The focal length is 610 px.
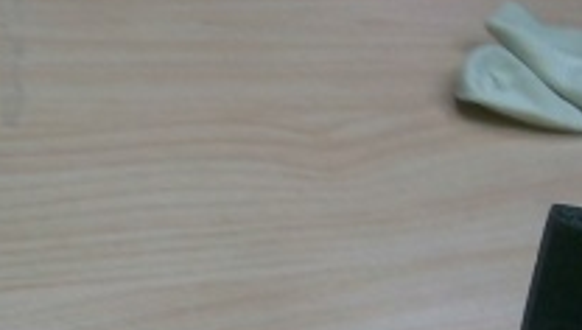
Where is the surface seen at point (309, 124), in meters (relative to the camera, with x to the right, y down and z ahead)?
(0.007, -0.017, 0.260)

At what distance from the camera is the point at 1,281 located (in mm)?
162

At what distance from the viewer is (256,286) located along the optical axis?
0.180 metres

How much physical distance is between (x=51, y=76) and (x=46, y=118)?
0.116 ft

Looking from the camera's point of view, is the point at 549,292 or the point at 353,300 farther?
the point at 353,300

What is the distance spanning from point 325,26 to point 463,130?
10.8 cm

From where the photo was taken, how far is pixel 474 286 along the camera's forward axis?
0.198 metres

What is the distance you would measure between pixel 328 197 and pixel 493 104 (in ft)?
0.329

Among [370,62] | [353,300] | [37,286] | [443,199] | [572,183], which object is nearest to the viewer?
[37,286]

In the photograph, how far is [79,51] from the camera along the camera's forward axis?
28.2 cm

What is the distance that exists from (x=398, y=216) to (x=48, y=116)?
139 mm

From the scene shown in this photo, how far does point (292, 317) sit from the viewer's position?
0.173 m

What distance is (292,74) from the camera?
0.296 meters

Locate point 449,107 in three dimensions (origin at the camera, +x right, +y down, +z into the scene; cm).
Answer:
(6.9, -2.5, 29.1)

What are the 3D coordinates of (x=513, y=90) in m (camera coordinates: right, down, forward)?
(0.100, -0.033, 0.303)

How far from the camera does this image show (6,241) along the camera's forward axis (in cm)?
17.4

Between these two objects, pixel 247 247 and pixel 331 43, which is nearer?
pixel 247 247

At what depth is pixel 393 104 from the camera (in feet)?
0.940

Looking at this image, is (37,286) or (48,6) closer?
(37,286)

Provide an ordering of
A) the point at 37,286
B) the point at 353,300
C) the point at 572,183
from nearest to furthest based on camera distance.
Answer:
the point at 37,286 → the point at 353,300 → the point at 572,183

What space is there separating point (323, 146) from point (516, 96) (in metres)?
0.105

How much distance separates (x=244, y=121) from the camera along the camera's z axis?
255mm

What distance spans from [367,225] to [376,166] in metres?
0.037
